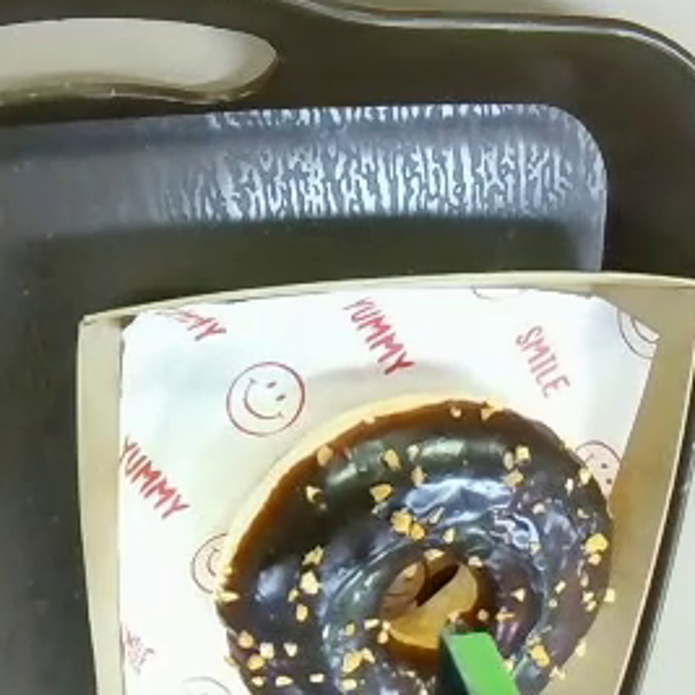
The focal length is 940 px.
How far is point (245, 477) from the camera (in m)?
0.22
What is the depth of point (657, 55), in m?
0.18
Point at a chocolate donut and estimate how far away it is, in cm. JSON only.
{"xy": [454, 488], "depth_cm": 19.2}
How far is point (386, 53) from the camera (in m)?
0.18
